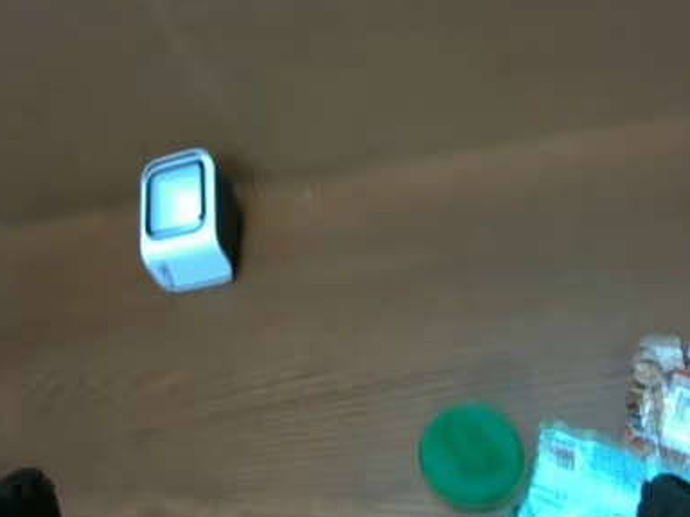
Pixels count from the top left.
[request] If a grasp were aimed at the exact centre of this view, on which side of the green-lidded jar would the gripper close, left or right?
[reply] left
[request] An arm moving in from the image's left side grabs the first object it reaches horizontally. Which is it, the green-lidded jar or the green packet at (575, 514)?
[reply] the green-lidded jar
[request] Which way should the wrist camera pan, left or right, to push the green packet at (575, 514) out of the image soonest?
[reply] left
